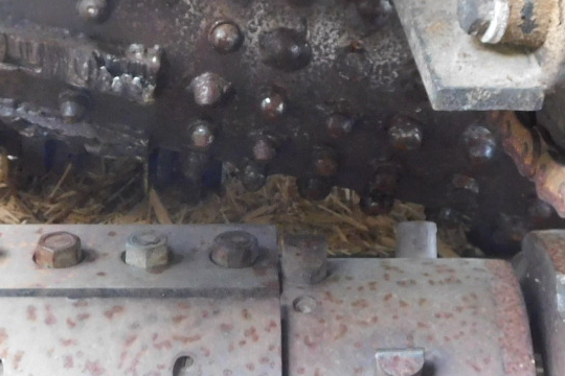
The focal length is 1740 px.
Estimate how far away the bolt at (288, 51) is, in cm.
125.0
